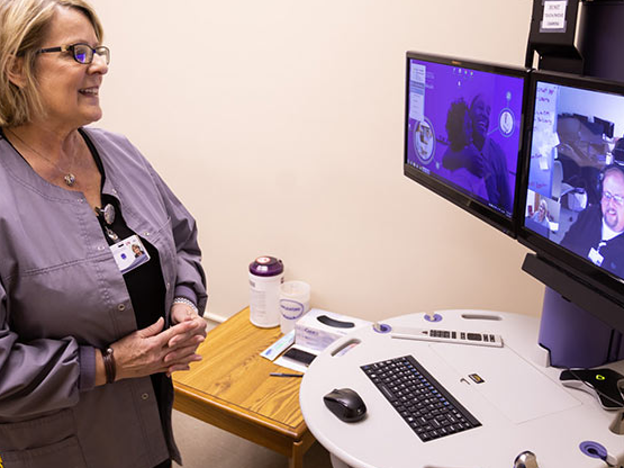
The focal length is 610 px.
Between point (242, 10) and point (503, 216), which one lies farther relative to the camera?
point (242, 10)

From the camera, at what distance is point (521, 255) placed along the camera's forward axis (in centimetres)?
194

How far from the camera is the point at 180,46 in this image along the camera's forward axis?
8.15 feet

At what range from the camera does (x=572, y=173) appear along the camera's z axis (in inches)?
48.7

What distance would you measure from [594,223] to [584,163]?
12cm

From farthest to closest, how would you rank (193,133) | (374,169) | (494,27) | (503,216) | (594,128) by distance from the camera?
(193,133) → (374,169) → (494,27) → (503,216) → (594,128)

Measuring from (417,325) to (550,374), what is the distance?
0.37 metres

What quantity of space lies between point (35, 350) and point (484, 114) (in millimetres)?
1110

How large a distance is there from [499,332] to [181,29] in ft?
5.64

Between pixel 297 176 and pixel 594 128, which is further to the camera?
pixel 297 176

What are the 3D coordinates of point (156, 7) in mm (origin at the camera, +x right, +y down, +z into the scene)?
(-639, -935, 2497)

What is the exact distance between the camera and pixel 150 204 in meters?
1.47

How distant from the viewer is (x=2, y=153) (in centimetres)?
122

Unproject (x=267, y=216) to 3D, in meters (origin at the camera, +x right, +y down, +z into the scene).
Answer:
(-0.18, -0.07, 2.48)

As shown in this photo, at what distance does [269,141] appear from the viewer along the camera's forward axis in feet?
7.78

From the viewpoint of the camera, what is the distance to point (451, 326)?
167 centimetres

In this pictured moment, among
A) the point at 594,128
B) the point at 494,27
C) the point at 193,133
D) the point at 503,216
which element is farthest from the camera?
the point at 193,133

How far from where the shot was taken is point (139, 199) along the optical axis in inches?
56.8

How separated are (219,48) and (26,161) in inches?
51.0

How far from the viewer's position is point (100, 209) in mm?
1331

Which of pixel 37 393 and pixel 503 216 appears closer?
pixel 37 393

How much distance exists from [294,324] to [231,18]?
1195 millimetres

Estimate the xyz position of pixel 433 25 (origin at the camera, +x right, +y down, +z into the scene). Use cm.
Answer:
(38, -66, 190)
